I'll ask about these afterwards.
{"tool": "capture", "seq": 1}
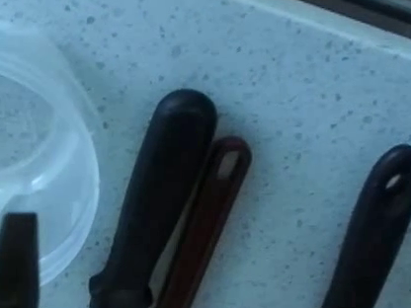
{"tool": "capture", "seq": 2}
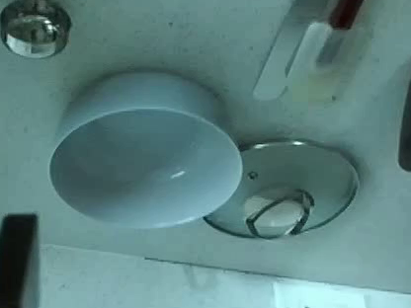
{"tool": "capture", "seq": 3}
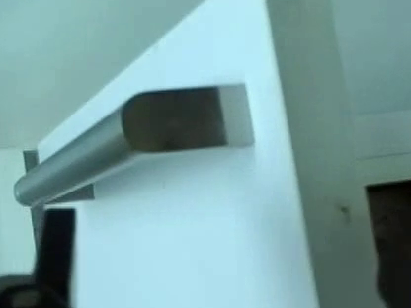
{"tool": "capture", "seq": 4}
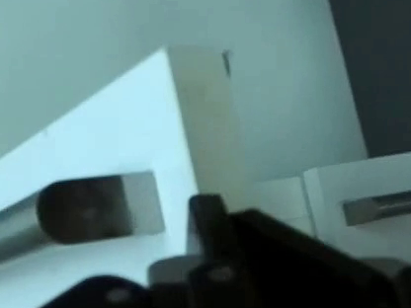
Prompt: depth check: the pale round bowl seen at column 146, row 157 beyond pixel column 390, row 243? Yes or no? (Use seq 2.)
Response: no

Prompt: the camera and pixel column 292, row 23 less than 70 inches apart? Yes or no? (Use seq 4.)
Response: yes

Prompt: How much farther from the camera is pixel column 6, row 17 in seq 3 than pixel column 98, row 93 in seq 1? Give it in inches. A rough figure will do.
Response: 17

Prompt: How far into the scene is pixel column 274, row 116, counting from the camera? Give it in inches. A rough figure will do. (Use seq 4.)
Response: 36

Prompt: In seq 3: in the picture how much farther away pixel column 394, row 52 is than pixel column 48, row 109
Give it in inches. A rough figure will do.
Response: 5

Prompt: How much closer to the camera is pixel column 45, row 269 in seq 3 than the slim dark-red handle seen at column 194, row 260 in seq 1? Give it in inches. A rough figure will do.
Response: 10

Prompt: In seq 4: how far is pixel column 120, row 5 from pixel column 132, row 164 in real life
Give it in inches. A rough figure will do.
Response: 27

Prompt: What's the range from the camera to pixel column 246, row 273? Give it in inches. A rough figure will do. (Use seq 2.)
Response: 36

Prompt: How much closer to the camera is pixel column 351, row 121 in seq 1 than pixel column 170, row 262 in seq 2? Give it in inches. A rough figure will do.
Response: 21

